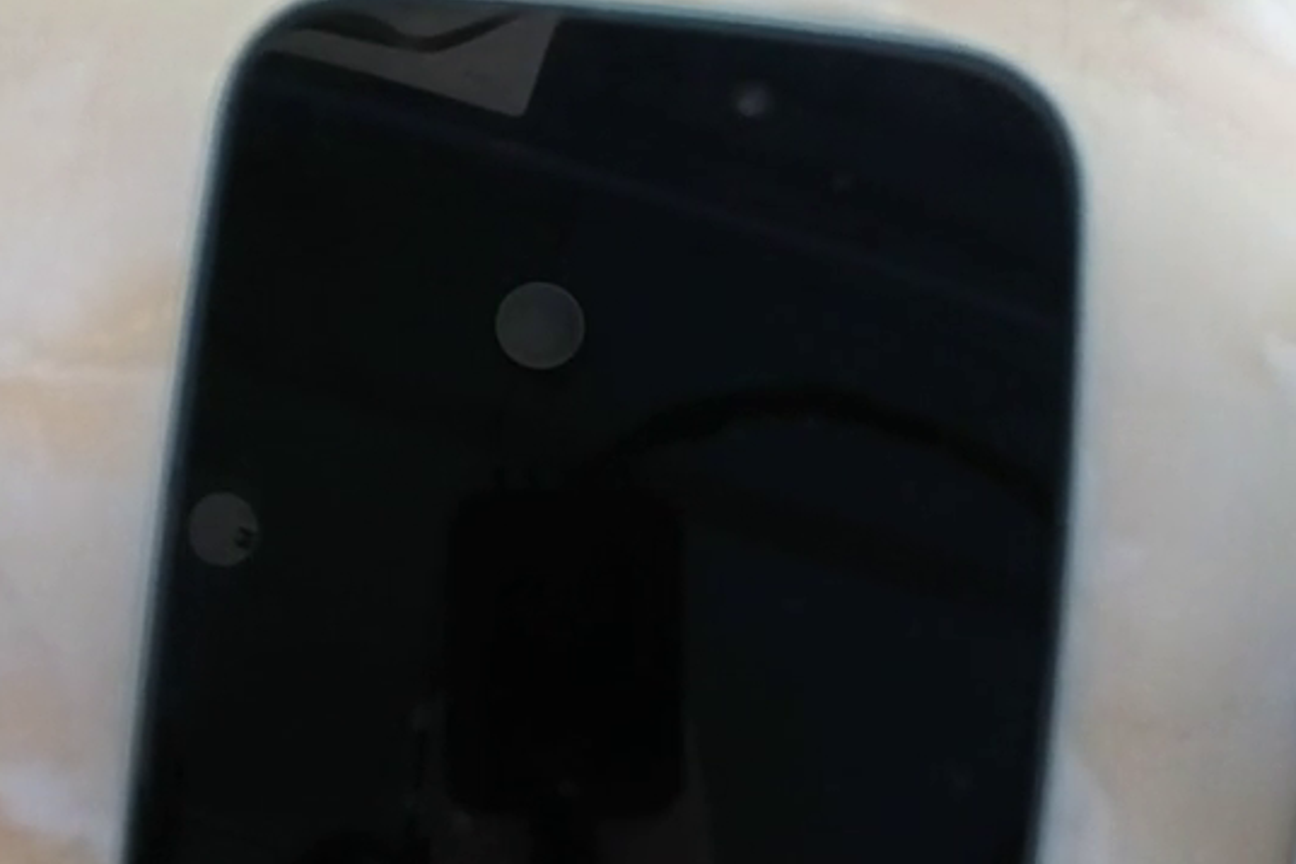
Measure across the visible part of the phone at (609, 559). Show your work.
Actual size ≈ 7.6 cm
Endpoints: (162, 519), (1057, 599)
Size in the image = √((1057 - 162)² + (599 - 519)²) = 899 px
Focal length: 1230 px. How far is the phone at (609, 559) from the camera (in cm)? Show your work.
Depth = focal length · actual size / size in the image = 1230 · 7.6 / 899 = 10.4 cm
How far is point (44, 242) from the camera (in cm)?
10.4
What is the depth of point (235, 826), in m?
0.10
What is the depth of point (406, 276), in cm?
10.3
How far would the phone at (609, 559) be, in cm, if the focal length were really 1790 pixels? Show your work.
Depth = focal length · actual size / size in the image = 1790 · 7.6 / 899 = 15.1 cm
